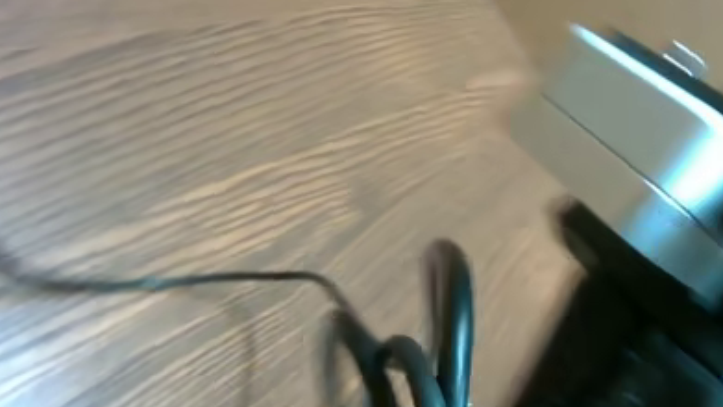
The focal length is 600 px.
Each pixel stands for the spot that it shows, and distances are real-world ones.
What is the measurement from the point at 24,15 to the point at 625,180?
0.41 meters

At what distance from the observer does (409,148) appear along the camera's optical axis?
58.6 cm

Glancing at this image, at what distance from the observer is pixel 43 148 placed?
0.37m

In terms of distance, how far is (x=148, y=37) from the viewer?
0.46 meters

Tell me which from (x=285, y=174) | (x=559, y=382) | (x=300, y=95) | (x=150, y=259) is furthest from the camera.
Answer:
(x=300, y=95)

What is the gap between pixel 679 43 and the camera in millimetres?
793

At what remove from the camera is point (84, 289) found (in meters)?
0.34

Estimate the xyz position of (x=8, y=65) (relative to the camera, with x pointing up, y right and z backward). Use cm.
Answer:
(7.8, -19.9, -38.1)

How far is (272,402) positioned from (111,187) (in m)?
0.16

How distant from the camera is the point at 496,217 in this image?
623 mm

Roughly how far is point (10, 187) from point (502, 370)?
0.38 m

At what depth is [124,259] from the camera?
0.36 metres

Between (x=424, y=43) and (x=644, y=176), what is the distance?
25.40 inches

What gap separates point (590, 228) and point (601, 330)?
0.03m

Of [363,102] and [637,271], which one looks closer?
[637,271]

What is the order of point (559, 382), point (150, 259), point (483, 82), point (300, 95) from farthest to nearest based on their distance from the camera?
point (483, 82) → point (300, 95) → point (150, 259) → point (559, 382)

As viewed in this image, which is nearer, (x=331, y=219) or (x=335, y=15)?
(x=331, y=219)

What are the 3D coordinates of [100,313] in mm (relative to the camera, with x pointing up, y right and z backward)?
(-59, -135, -336)

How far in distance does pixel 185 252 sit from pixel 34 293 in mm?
85

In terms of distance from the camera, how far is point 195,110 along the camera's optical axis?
1.471 ft

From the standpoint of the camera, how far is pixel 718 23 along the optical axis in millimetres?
759

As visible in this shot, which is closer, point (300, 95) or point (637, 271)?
point (637, 271)

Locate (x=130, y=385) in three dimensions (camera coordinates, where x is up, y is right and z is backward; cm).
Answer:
(-9.5, -11.8, -32.5)
